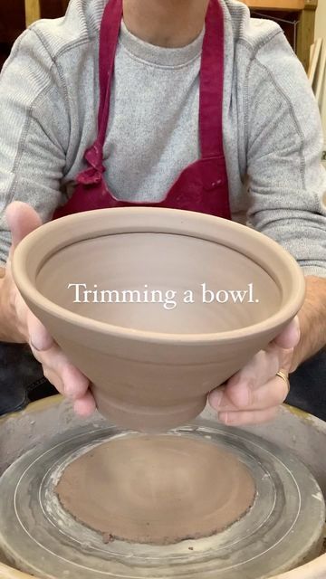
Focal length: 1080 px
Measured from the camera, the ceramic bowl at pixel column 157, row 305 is 0.94 meters away.
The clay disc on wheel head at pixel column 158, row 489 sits 1.00 meters from the camera.
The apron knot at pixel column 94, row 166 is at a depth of 1.27 meters.
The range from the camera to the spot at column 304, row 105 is 1.31 meters.
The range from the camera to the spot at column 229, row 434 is 1.09 meters.
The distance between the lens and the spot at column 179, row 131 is 1.29 meters.
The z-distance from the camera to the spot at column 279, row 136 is 1.29 meters.
